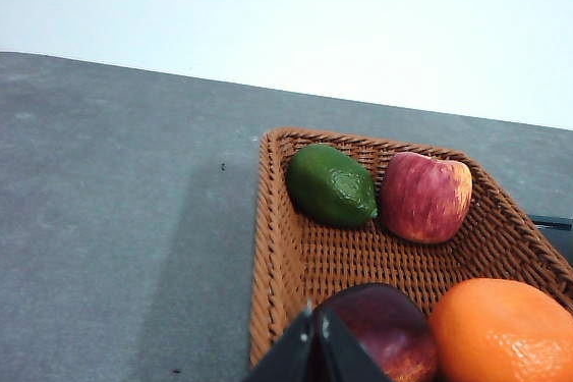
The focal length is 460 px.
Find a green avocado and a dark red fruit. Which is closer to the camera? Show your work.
Green avocado: pixel (332, 183), depth ≈ 35.3 cm
Dark red fruit: pixel (390, 334), depth ≈ 20.6 cm
Compare the depths: 20.6 < 35.3
Closer: dark red fruit
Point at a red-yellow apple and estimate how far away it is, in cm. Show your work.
Location: (424, 196)
Edges: (381, 191), (468, 208)
Apparent size = sqrt((468 - 381)^2 + (208 - 191)^2) = 89 px
Real size ≈ 6.7 cm
Depth = focal length * real size / apparent size = 460 * 6.7 / 89 = 34.6 cm
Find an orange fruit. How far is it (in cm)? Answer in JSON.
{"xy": [508, 345], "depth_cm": 21.6}
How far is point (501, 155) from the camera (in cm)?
63.8
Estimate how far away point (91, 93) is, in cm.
56.7
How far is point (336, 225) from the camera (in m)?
0.371
